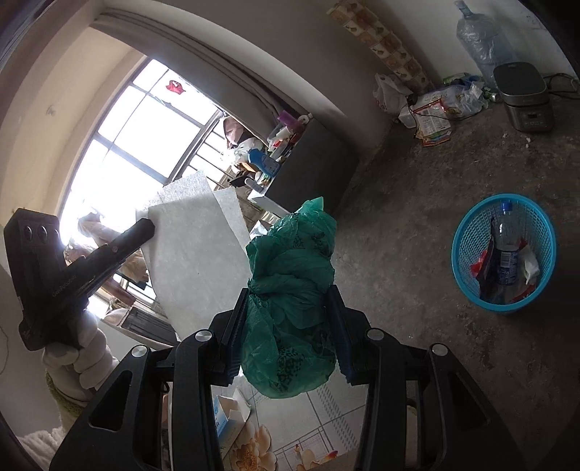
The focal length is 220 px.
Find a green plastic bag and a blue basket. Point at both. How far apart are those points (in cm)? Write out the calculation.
Green plastic bag: at (289, 357), depth ≈ 8.6 cm
Blue basket: at (472, 236), depth ≈ 38.0 cm
Difference in the image plane ≈ 42.4 cm
Depth difference = 38.0 - 8.6 = 29.4 cm
Distance = √(difference in the image plane² + depth difference²) = √(42.4² + 29.4²) = 51.6 cm
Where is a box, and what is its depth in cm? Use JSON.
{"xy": [230, 411], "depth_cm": 23.8}
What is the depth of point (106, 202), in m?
2.023
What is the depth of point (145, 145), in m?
2.071
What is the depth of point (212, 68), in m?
1.076
